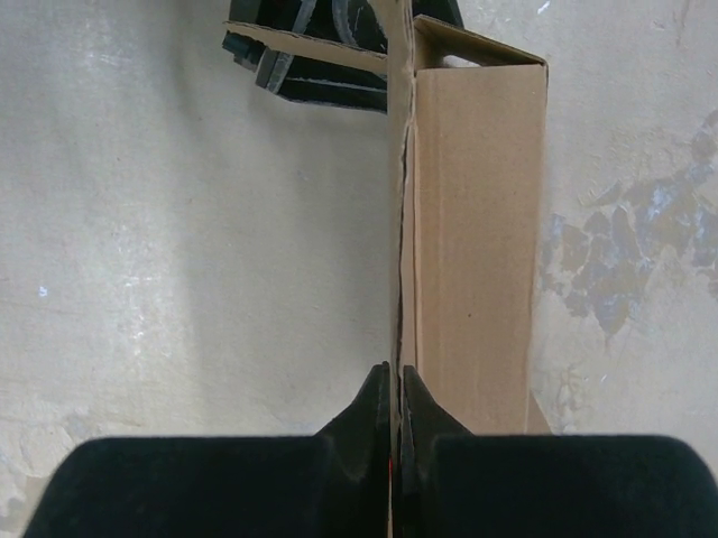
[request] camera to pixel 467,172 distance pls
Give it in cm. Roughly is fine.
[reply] 19 centimetres
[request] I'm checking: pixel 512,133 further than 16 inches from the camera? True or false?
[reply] false
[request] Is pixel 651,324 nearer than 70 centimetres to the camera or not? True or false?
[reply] true
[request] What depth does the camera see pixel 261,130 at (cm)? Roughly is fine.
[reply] 27 centimetres
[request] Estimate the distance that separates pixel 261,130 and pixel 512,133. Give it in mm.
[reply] 143 millimetres
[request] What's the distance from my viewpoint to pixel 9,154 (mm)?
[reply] 266 millimetres
